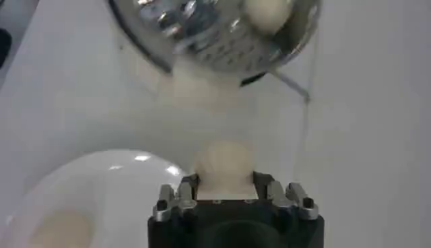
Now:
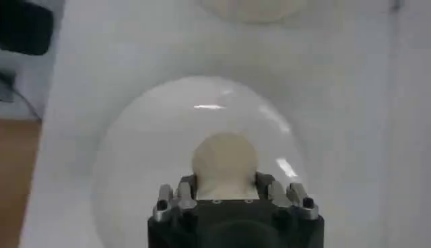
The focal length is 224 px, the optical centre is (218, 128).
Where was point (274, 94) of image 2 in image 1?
[193, 164]
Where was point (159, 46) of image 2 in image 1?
[93, 116]
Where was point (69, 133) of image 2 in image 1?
out of view
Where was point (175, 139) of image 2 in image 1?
[93, 201]
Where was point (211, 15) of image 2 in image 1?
[146, 92]
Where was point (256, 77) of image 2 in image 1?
[179, 148]
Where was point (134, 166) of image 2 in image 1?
[47, 225]
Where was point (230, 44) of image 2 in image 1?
[159, 119]
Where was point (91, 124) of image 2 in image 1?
[11, 182]
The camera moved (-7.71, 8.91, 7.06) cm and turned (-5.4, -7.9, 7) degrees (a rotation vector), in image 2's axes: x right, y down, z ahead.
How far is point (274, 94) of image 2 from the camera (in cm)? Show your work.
In image 1: (193, 164)
Lens distortion: small
With the camera's turn undone = (193, 164) rotated by (5.4, 7.9, -7) degrees = (227, 143)
Shift in y = 143 - 94 = 49 px
Pixels from centre = 143 - 128 = 15 px
Depth = (focal length * move down - pixels from centre * move ahead) / shift = (224 * 8.91 - 15 * 7.06) / 49 = (1995.84 - 105.9) / 49 = 1889.94 / 49 = 38.6 cm
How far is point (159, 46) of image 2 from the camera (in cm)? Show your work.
In image 1: (93, 116)
Lens distortion: small
With the camera's turn undone = (93, 116) rotated by (5.4, 7.9, -7) degrees = (128, 109)
Shift in y = 109 - 46 = 63 px
Pixels from centre = 109 - 128 = -19 px
Depth = (focal length * move down - pixels from centre * move ahead) / shift = (224 * 8.91 - (-19) * 7.06) / 63 = (1995.84 - (-134.14)) / 63 = 2129.98 / 63 = 33.8 cm
